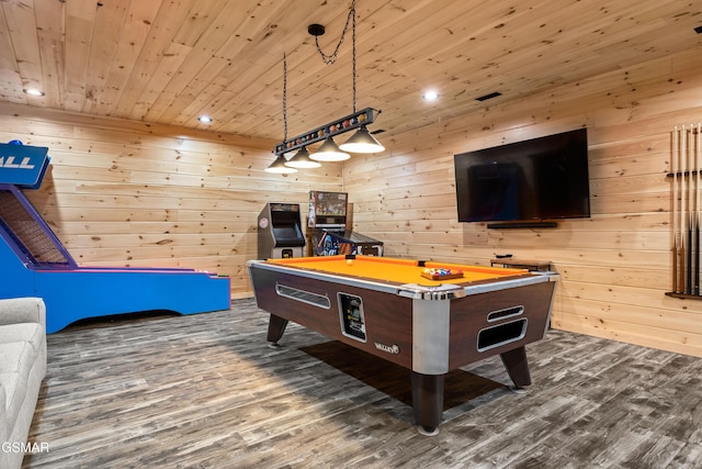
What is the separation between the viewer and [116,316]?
15.7ft

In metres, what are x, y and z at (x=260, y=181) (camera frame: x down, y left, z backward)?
(-0.86, 1.47, -6.27)

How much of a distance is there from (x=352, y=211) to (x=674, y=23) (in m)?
4.86

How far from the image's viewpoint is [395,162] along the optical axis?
6012mm

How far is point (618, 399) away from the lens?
7.89 feet

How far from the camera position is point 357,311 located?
2395mm

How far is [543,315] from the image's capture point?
245cm

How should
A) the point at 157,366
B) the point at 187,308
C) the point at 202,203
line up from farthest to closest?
the point at 202,203
the point at 187,308
the point at 157,366

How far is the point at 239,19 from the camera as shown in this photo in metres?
2.66

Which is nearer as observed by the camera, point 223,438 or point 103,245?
point 223,438

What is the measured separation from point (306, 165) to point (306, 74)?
0.93 metres

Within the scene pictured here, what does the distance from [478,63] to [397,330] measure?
2679 millimetres

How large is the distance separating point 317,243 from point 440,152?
253 cm

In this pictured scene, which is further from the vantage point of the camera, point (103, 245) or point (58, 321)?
point (103, 245)

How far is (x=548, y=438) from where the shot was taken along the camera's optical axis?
1.96 meters

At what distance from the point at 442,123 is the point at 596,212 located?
7.49 ft

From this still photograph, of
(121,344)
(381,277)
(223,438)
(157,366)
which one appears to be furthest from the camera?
(121,344)

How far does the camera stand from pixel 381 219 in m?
6.28

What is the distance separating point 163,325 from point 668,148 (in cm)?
526

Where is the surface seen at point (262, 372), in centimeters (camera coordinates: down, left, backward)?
(103, 66, -288)

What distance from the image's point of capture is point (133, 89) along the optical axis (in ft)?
13.2

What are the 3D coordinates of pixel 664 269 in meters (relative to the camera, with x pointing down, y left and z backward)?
(0.31, -2.73, -3.37)

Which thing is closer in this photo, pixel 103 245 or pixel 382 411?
pixel 382 411
